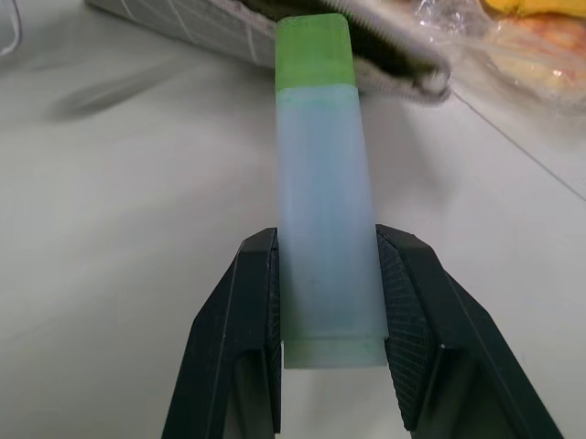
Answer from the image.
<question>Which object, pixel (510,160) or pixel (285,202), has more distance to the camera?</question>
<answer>pixel (510,160)</answer>
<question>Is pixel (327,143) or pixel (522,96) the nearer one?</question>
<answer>pixel (327,143)</answer>
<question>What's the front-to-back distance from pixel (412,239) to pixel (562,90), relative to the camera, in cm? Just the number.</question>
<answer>18.7</answer>
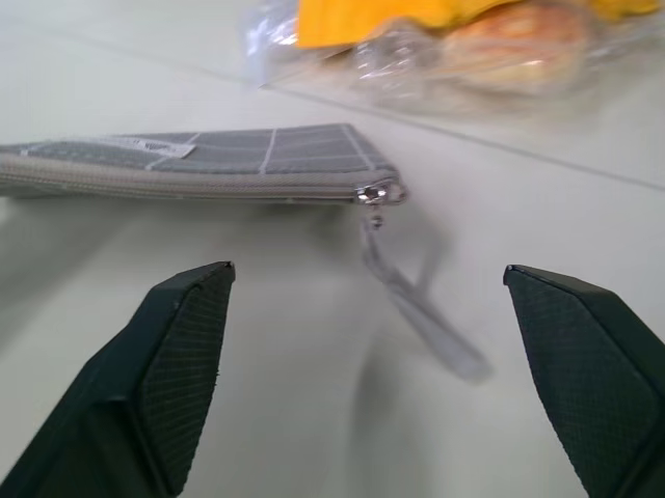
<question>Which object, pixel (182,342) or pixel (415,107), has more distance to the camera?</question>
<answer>pixel (415,107)</answer>
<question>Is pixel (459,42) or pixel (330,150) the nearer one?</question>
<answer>pixel (330,150)</answer>
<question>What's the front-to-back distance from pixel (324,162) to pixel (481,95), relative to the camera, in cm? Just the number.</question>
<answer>10.8</answer>
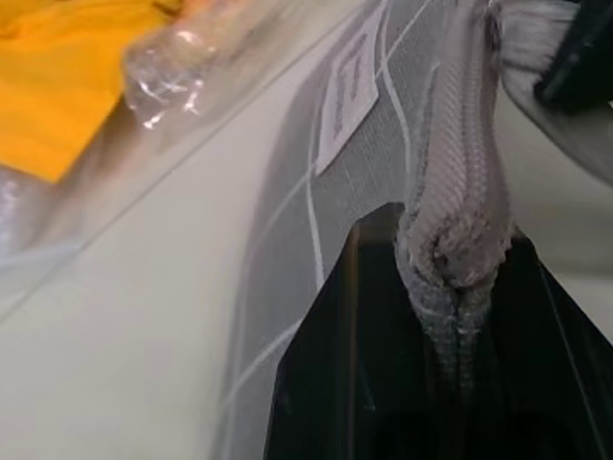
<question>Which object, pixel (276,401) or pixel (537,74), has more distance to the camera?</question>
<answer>pixel (537,74)</answer>
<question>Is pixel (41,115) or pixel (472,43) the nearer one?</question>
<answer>pixel (472,43)</answer>
